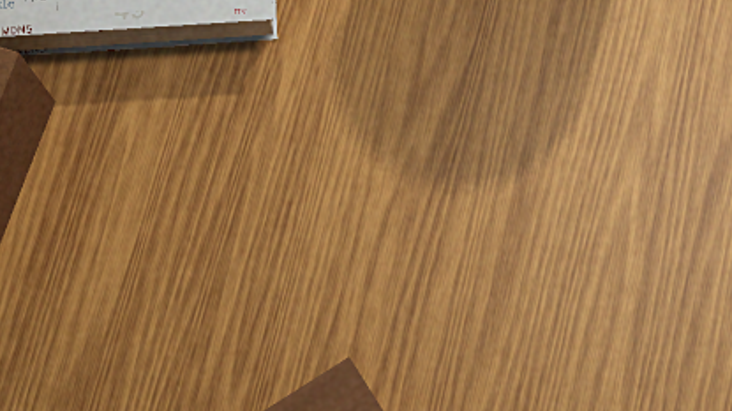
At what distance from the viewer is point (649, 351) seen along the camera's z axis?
578 mm

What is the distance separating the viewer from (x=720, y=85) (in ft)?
1.972

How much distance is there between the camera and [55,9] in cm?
58.9

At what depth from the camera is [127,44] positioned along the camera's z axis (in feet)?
1.998
